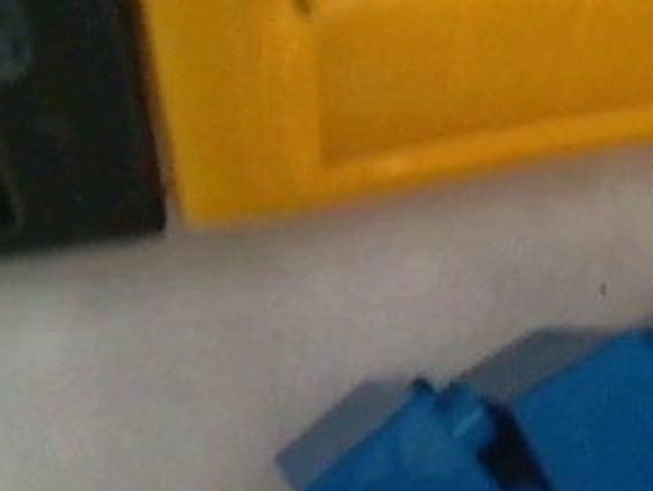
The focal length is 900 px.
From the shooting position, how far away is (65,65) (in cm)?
8.3

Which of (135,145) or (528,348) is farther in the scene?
(528,348)

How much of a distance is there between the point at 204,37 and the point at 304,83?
0.011 m

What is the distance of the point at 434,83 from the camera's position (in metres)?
0.095

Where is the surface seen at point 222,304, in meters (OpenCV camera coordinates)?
(-0.015, 0.009, 0.133)

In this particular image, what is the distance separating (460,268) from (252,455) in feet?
0.140

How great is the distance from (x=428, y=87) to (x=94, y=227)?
0.038m

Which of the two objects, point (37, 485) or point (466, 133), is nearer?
point (466, 133)

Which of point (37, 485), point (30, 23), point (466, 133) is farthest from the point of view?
point (37, 485)

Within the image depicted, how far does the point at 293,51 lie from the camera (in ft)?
0.285

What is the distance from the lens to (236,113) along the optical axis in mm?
89

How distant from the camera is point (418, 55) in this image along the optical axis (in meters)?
0.093

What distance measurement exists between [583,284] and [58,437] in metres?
0.084

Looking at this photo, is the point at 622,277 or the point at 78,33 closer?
the point at 78,33

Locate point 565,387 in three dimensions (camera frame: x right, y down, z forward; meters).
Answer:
(0.029, 0.017, 0.108)

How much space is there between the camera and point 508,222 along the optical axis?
141mm

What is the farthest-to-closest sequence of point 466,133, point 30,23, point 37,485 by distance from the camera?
point 37,485, point 466,133, point 30,23

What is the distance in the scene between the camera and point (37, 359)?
12.8 cm

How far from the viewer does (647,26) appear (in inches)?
3.88

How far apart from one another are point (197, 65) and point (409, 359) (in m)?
0.067

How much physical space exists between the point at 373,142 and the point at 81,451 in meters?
0.065

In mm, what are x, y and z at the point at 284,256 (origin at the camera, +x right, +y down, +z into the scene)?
(-6, 2, 135)

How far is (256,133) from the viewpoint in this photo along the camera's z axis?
9.1 cm
